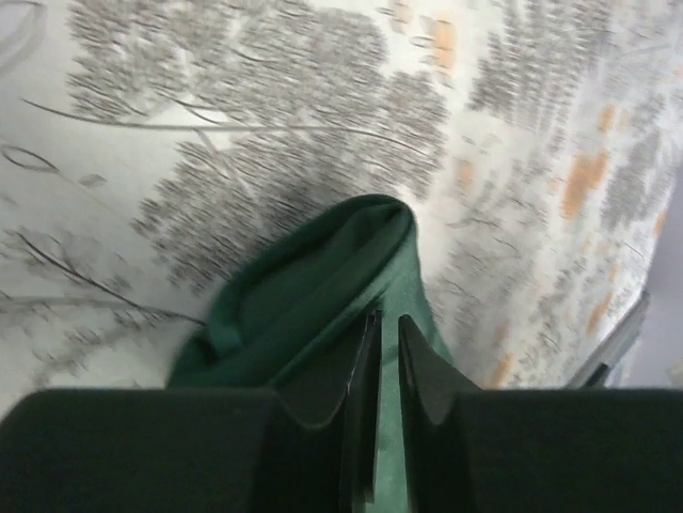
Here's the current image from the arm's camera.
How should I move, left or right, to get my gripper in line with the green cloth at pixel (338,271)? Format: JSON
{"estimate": "left"}
